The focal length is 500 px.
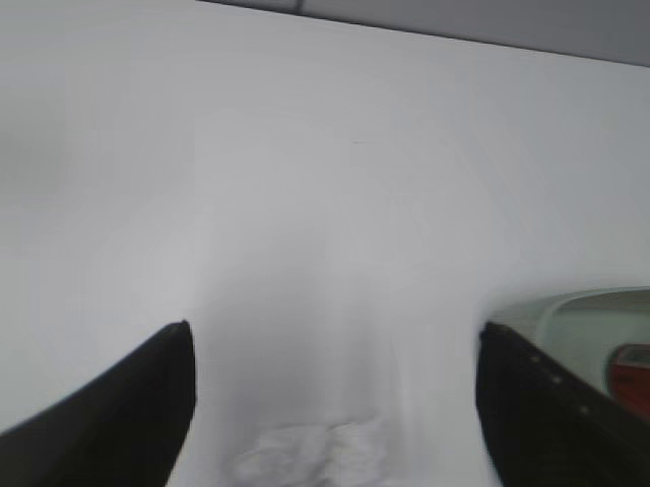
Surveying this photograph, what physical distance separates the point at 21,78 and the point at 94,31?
0.057 m

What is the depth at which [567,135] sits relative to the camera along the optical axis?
0.414 m

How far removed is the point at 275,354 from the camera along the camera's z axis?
339mm

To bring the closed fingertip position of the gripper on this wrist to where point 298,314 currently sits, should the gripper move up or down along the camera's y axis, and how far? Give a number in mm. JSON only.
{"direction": "down", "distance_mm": 27}

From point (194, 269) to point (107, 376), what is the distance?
25.1 cm

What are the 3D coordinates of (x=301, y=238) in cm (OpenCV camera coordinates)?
(-1.9, 0.7, 35.5)

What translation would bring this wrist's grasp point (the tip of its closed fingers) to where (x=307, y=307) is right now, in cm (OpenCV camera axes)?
(-1.7, 2.3, 22.8)

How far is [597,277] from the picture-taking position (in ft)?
1.300

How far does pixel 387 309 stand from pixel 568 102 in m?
0.235

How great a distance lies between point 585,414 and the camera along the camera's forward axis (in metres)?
0.079

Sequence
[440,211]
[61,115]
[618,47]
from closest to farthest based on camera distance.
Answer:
[61,115], [440,211], [618,47]

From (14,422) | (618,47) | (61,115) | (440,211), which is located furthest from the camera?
(618,47)

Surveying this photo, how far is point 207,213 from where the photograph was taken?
34.5cm

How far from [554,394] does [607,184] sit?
1.265 feet

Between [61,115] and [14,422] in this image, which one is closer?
[14,422]

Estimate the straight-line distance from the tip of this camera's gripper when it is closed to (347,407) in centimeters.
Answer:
23.9

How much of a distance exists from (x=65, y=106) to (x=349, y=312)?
0.782ft

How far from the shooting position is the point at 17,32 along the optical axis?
336 millimetres

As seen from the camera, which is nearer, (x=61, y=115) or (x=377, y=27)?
(x=61, y=115)

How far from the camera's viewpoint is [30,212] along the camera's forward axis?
0.322 meters

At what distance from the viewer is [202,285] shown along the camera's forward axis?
337 mm

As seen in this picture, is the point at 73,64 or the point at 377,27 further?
the point at 377,27

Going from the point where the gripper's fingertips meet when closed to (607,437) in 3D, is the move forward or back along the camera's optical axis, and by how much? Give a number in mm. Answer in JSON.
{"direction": "back", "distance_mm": 48}

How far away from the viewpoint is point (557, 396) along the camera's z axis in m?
0.085

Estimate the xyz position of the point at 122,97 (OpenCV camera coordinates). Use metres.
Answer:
(-0.141, -0.090, 0.344)

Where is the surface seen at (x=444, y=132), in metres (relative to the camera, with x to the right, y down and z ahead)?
(0.091, -0.076, 0.391)

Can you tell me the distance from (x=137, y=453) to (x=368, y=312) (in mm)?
274
